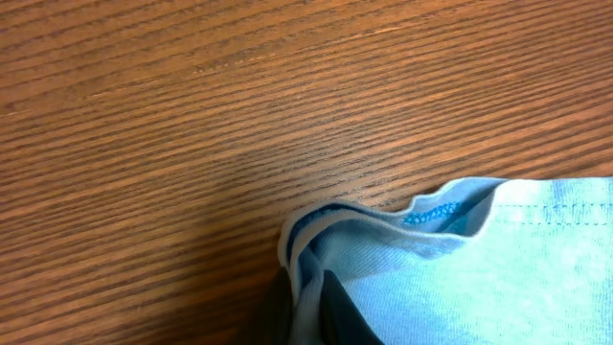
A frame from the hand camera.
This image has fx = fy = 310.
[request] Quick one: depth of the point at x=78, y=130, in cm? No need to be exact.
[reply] 11
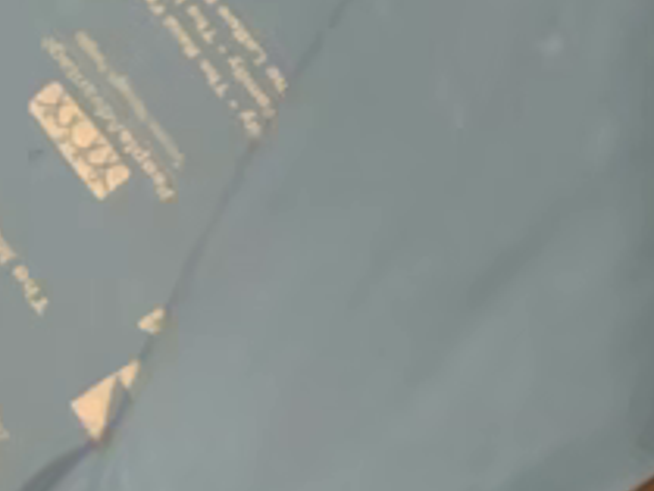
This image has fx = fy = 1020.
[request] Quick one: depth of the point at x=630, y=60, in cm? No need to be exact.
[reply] 25
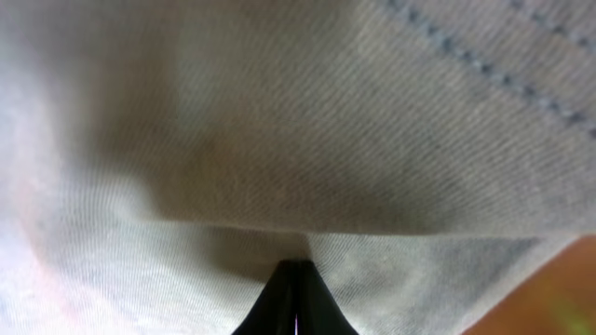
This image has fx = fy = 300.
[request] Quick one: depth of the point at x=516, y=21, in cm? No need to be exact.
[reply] 6
